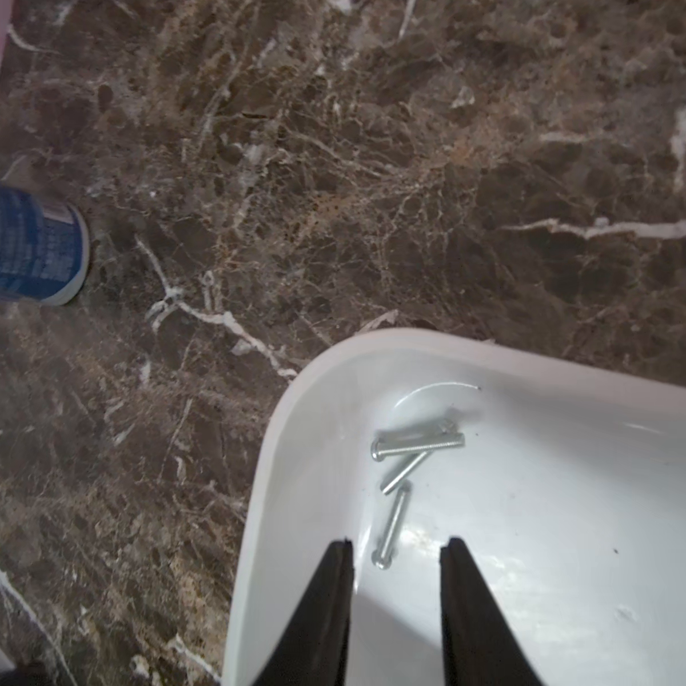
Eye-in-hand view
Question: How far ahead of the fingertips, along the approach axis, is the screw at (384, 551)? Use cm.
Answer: 5.2

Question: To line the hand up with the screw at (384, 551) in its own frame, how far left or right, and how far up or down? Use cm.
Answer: 0.3 to the left / 6.4 down

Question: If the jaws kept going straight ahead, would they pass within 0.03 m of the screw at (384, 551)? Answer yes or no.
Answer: no

